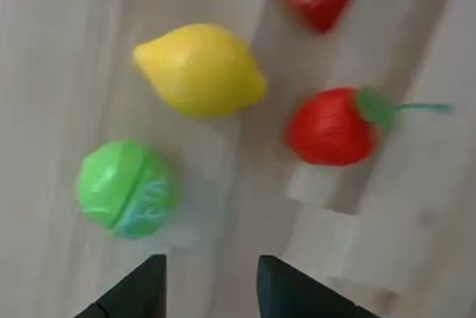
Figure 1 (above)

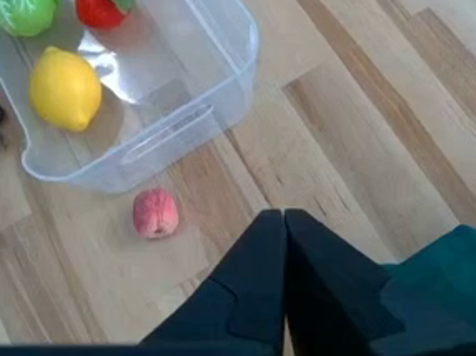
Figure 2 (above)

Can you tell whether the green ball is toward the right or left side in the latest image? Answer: left
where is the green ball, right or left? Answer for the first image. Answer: left
